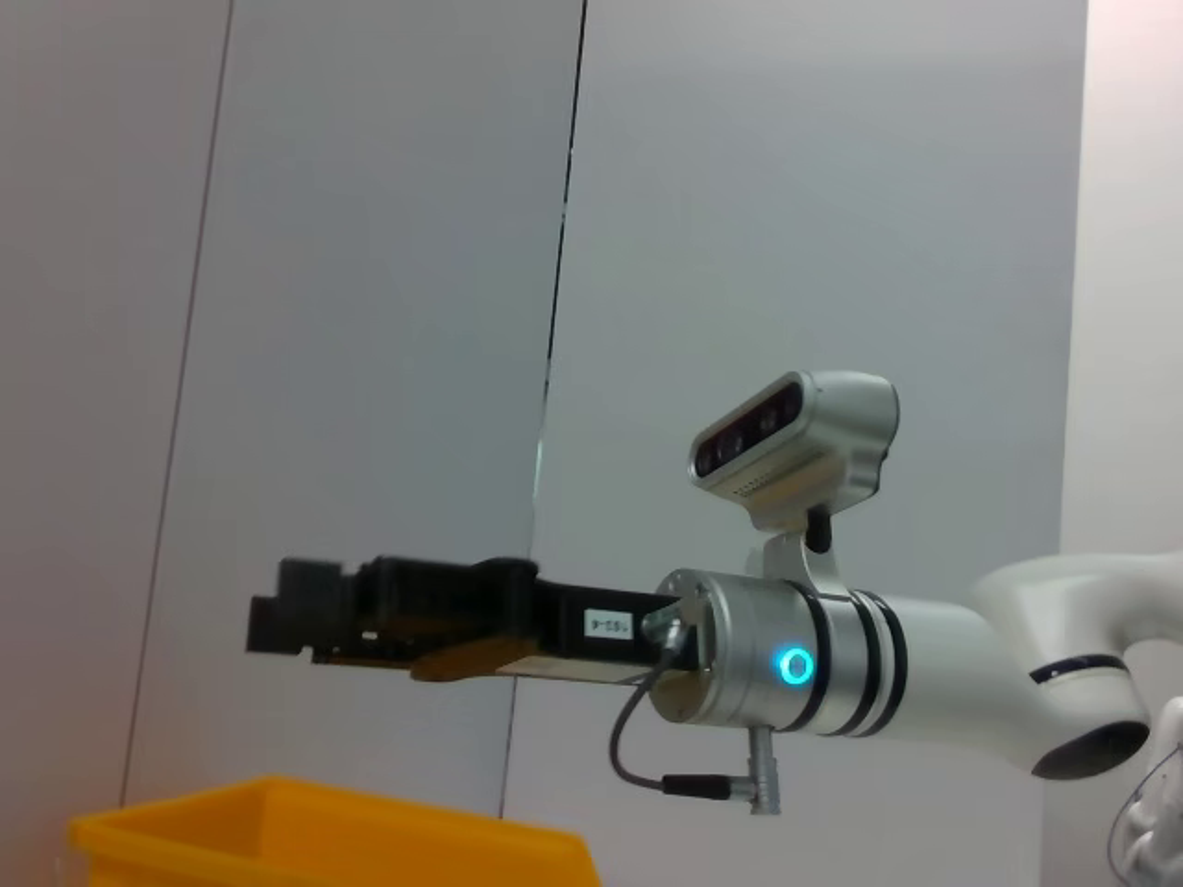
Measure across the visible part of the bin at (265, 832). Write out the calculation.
Actual size: about 21.7 cm
Edges: (71, 832), (561, 832)
Apparent size = 561 - 71 = 490 px
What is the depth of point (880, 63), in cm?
89.4
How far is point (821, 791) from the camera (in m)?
0.833
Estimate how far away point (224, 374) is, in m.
0.618
